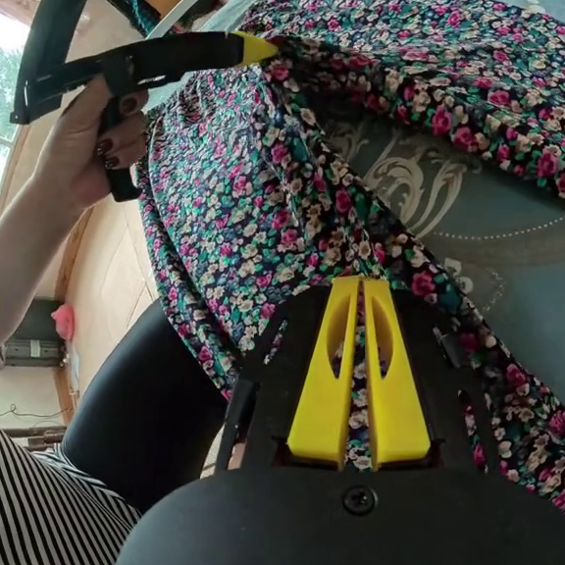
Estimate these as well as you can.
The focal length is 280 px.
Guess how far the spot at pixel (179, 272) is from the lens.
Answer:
33.6 centimeters.
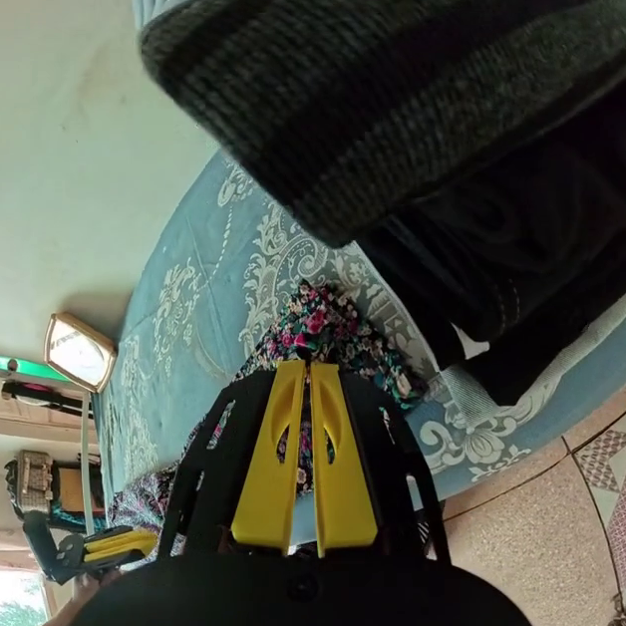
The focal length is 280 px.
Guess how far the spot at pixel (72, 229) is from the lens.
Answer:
92.2 centimeters.
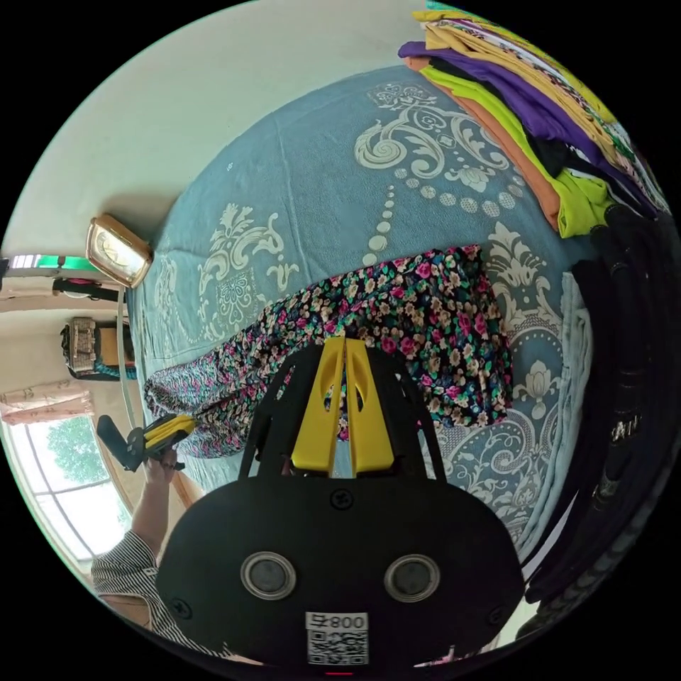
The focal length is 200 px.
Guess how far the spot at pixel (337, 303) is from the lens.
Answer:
26.2 centimeters.
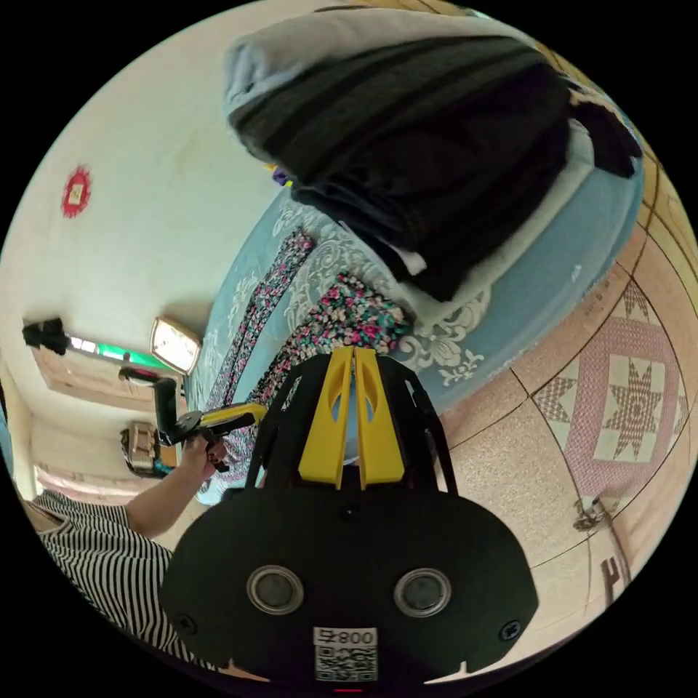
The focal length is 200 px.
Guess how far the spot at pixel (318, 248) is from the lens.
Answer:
44.9 centimeters.
